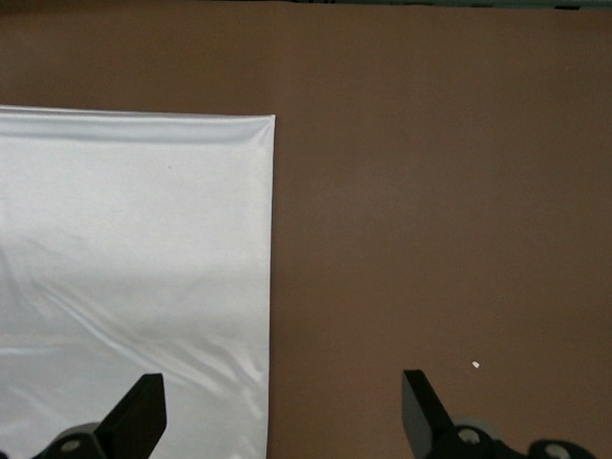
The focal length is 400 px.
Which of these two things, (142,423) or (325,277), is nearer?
(142,423)

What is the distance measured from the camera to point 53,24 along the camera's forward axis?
1.720 feet

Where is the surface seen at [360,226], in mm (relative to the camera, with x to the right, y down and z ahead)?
(73, -4, 534)

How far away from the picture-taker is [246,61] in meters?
0.530

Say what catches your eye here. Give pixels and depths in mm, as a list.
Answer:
- cloth (110, 239): 531 mm
- brown table (444, 188): 531 mm

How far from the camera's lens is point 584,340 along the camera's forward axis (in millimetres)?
536

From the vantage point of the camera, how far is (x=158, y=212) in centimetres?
53.1

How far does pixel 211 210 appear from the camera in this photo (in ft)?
1.742

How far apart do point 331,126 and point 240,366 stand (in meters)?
0.338

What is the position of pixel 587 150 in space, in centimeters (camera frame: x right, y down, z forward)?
(37.9, -10.7, 53.2)

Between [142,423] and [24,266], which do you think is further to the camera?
[24,266]

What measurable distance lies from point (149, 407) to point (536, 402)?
1.865 ft

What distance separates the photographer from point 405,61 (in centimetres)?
52.9

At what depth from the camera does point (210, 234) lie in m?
0.533

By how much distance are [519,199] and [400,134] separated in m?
0.183

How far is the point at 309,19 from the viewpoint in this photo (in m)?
0.531

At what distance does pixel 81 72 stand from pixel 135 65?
0.231 ft
